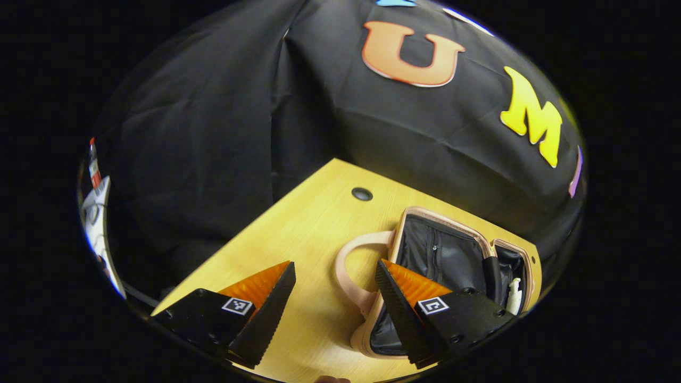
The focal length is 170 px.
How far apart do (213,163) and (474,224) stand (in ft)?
2.819

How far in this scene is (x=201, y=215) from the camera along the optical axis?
501 millimetres

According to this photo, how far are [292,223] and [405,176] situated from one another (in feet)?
1.262

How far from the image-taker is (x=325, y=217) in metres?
0.324

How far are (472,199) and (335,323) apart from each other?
0.555 meters

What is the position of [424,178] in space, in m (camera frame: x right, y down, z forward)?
(0.268, -0.057, 0.483)

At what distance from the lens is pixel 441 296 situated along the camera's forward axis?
67 millimetres

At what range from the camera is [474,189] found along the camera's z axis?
420mm

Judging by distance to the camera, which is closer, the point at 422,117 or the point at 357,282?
the point at 357,282

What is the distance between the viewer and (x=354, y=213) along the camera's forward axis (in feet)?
1.154

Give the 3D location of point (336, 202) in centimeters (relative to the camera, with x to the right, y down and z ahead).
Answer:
(-0.6, 1.9, 36.9)

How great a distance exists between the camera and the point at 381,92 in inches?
15.52

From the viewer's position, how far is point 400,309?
0.075 meters

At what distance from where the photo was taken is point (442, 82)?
30.7 centimetres

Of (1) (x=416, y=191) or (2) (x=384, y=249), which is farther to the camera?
(1) (x=416, y=191)

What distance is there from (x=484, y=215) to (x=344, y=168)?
543 millimetres

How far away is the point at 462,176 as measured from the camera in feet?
1.385

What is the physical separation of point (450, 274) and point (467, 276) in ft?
0.136

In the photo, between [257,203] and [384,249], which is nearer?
[384,249]

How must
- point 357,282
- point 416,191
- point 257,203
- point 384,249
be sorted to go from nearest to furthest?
point 357,282, point 384,249, point 416,191, point 257,203

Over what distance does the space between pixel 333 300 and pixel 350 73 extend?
0.608m

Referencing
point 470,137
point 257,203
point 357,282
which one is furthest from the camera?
point 257,203

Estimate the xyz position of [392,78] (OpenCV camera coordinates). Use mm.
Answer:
(153, -374, 359)
